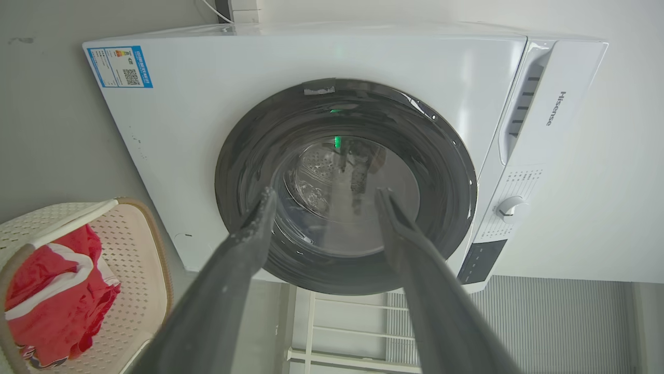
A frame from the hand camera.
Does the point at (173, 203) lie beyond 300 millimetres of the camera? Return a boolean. true
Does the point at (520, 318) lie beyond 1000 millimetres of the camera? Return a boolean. true
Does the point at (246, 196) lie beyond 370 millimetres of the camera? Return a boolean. true
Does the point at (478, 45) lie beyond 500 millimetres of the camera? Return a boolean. false
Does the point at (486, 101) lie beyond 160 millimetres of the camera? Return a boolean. true
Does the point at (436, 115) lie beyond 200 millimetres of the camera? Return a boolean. true
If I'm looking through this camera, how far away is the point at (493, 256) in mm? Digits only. 588
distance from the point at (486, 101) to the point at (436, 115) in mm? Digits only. 82
